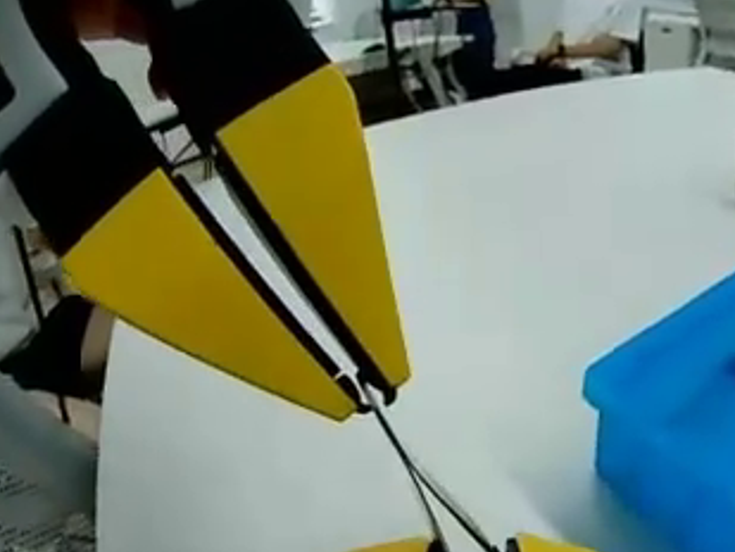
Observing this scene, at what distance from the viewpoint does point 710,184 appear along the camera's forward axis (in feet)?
1.223

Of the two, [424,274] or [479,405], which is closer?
[479,405]

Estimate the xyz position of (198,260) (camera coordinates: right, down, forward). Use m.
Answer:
(-0.025, -0.002, 0.070)

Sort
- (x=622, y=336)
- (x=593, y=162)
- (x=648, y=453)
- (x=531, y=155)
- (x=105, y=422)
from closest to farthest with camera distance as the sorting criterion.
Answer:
1. (x=648, y=453)
2. (x=622, y=336)
3. (x=105, y=422)
4. (x=593, y=162)
5. (x=531, y=155)

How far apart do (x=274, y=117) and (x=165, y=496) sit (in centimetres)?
21.9

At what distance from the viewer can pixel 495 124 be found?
62.1 cm

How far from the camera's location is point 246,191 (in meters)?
0.073

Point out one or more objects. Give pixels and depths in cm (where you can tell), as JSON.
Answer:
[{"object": "tweezers", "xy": [424, 484]}, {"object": "white desk", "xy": [652, 260], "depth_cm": 29.5}]

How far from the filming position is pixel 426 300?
0.313 meters

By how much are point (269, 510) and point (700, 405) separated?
199mm

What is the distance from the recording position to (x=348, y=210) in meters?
0.073

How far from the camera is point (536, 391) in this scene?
227 mm

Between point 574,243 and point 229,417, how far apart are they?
25.4cm

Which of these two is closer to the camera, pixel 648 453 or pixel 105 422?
pixel 648 453

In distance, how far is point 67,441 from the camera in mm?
248

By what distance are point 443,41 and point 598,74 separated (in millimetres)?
675

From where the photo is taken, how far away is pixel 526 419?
0.214 m

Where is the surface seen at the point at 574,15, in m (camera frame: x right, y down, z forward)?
(0.851, -1.160, 1.855)
